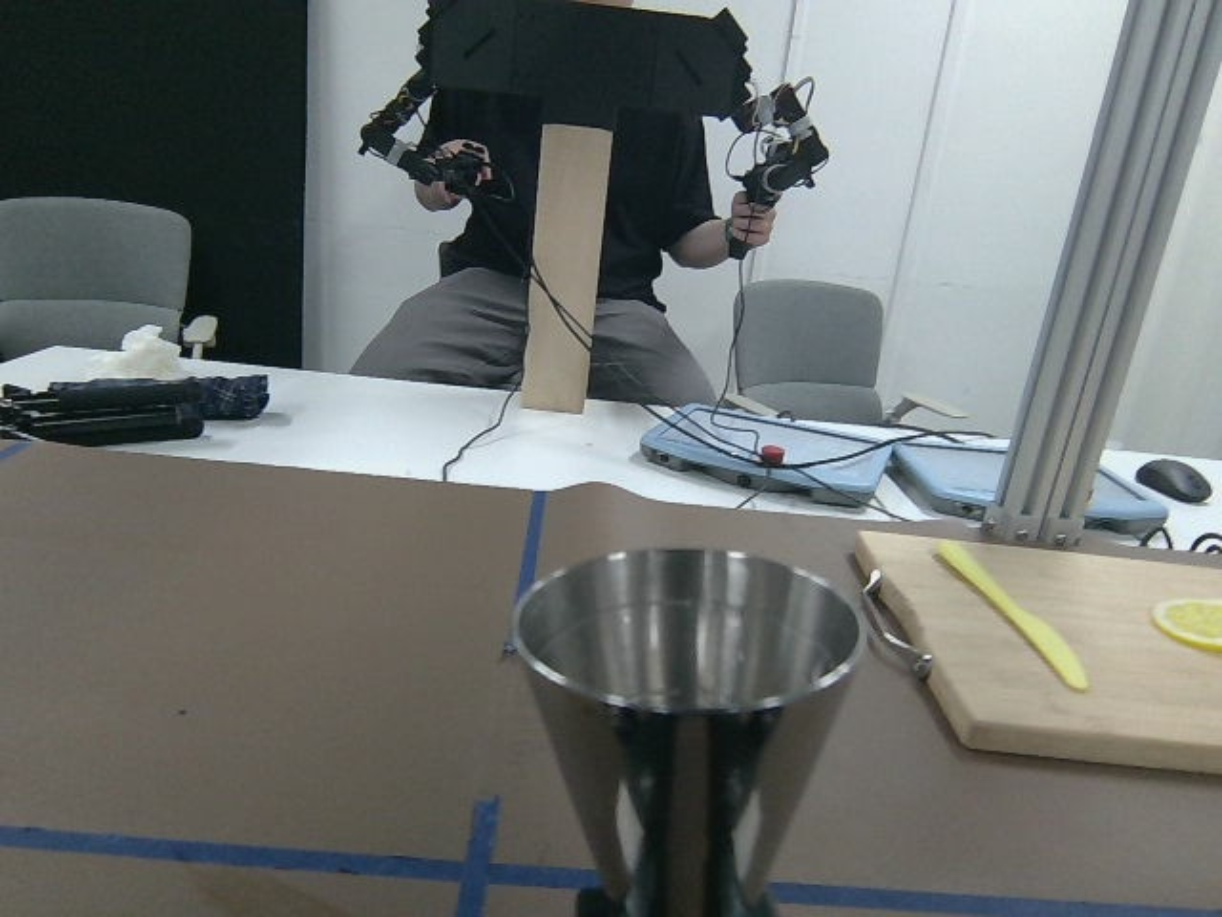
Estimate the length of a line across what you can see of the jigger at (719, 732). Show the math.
Real span ≈ 5.9 cm
Endpoints: (548, 732), (827, 732)
Apparent span = 827 - 548 = 279 px
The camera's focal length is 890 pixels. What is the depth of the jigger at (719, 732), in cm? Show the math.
Distance from the camera = focal length · real span / apparent span = 890 · 5.9 / 279 = 18.8 cm
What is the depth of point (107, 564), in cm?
52.3
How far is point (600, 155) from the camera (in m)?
1.200
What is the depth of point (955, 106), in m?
2.399
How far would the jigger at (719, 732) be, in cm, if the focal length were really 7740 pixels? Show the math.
Distance from the camera = focal length · real span / apparent span = 7740 · 5.9 / 279 = 163.7 cm
